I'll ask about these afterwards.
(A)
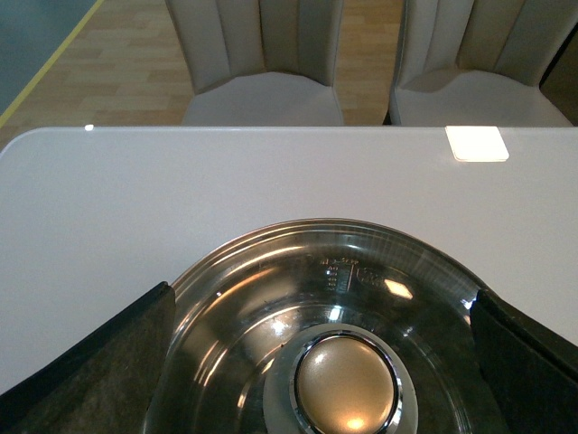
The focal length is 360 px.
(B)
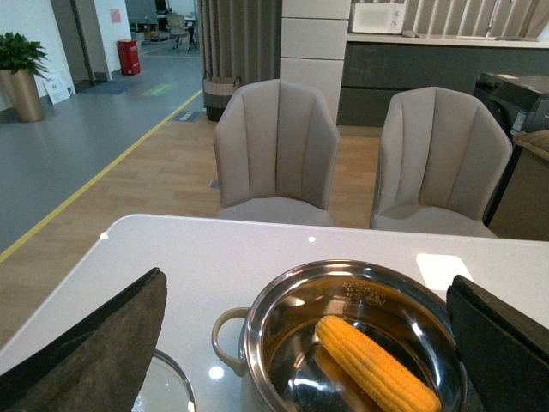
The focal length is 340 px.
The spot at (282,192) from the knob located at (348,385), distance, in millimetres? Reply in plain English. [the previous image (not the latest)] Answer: It comes to 358 mm.
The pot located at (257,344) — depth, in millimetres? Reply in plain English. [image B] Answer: Estimated at 355 mm.
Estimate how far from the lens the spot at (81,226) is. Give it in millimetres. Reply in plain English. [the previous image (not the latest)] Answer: 462 mm, roughly.
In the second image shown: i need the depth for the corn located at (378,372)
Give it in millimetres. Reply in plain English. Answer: It's 376 mm away.
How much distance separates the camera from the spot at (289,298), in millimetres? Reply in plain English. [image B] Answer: It's about 424 mm away.
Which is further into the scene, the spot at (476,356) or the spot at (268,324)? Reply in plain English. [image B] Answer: the spot at (268,324)
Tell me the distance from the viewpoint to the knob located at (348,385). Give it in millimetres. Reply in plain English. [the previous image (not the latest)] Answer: Estimated at 143 mm.
